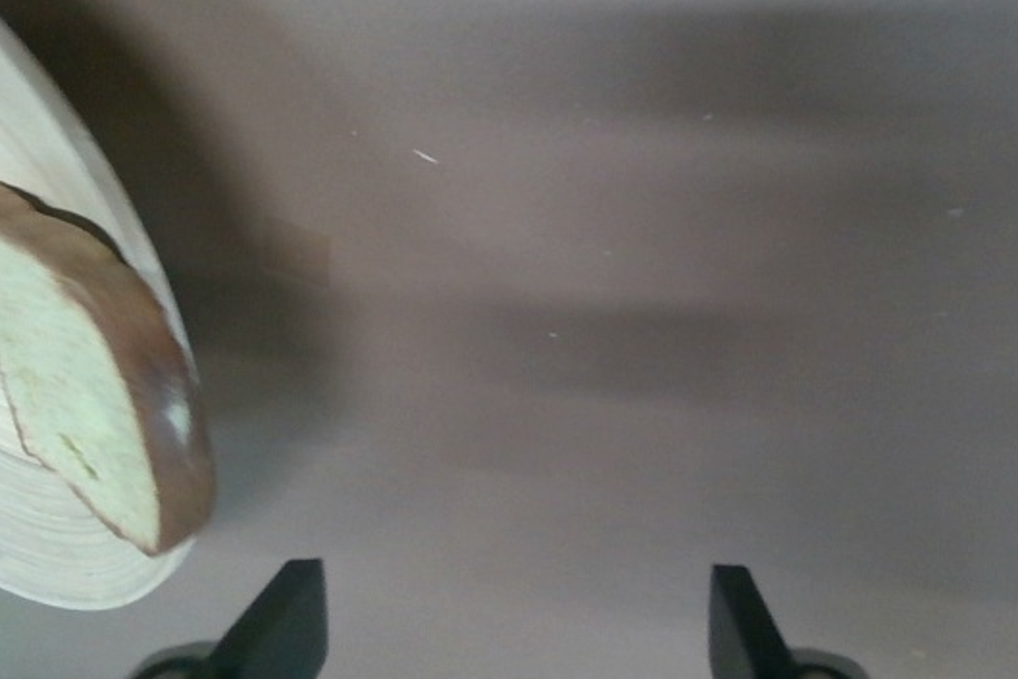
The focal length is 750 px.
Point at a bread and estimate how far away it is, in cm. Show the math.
Position in the image: (95, 372)
Endpoints: (33, 199), (159, 552)
Size in the image = √((159 − 33)² + (552 − 199)²) = 375 px
Actual size ≈ 13.8 cm
Distance = focal length × actual size / size in the image = 750 × 13.8 / 375 = 27.6 cm
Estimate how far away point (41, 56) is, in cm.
28.4
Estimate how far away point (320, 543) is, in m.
0.369
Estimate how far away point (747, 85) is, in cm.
22.7
